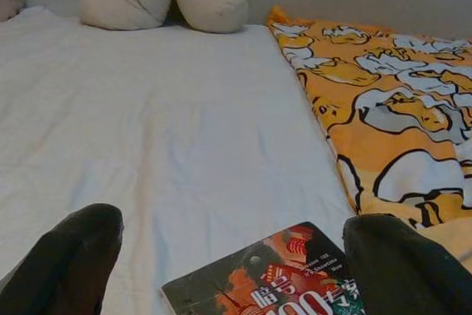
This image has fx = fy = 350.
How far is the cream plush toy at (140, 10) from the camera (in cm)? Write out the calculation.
Real size ≈ 44.7 cm
Edge pixels: (80, 10), (247, 10)
Size in pixels = 247 − 80 = 167 px
Depth = focal length × real size / size in pixels = 350 × 44.7 / 167 = 93.7 cm
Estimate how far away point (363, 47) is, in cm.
84.1
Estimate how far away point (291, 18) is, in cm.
108.3
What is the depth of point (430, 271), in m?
0.066
